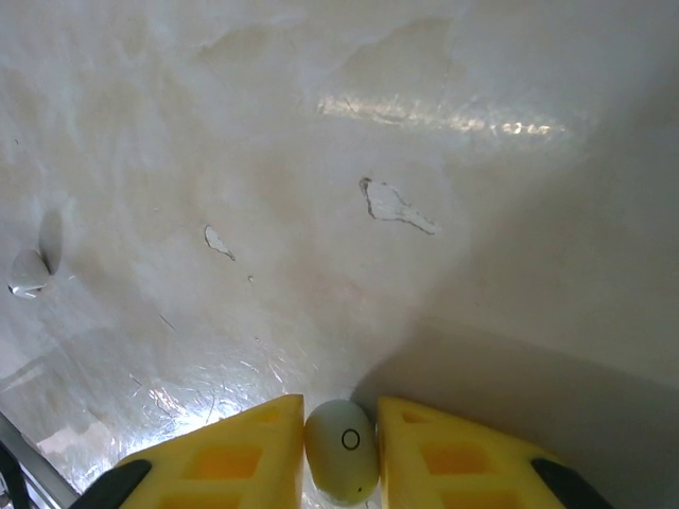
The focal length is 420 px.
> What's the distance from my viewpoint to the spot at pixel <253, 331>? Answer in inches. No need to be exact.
4
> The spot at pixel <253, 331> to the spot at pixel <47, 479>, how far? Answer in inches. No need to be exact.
11
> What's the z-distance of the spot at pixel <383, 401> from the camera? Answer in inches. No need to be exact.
3
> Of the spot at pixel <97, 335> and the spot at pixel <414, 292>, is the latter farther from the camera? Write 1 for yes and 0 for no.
0
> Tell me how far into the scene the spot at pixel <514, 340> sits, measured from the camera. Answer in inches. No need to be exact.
3
